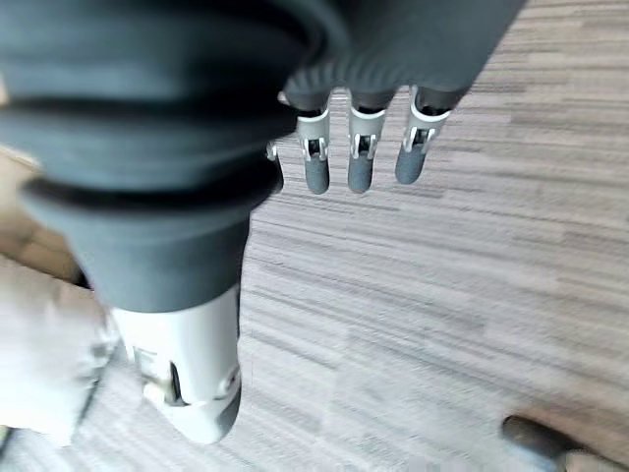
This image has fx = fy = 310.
Could you tell me how far apart point (x=327, y=211) and point (x=81, y=351) really are, in cm? No need to be exact. Say it as you would aloud.
=> Sixty-eight centimetres.
What's the camera's distance to point (x=378, y=383), in cm? No need to be exact. Say it as you would aloud.
=> Sixty-one centimetres.
Where along the depth axis is point (x=327, y=211), counting from the camera, in cm? No need to be exact. Say it as you would aloud.
=> Seventy-six centimetres.
